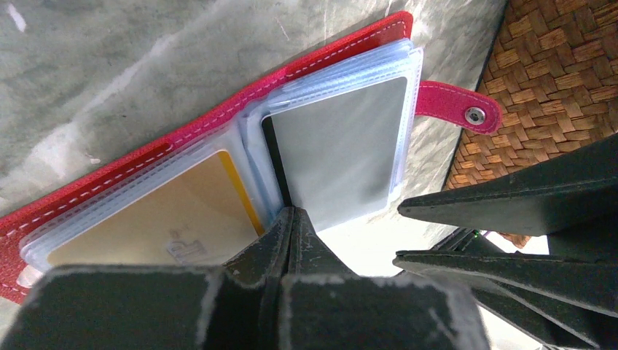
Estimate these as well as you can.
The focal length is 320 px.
which way to nudge the arm for the woven basket near (550, 76), left or right Right, judging by the image.
Does the ray from the fingers go within 3 centimetres of the white-grey card near (335, 133)? Answer yes or no. no
Based on this wrist cam shot, is the tan card near (189, 225) left of where the TCP is now? Answer yes or no. yes
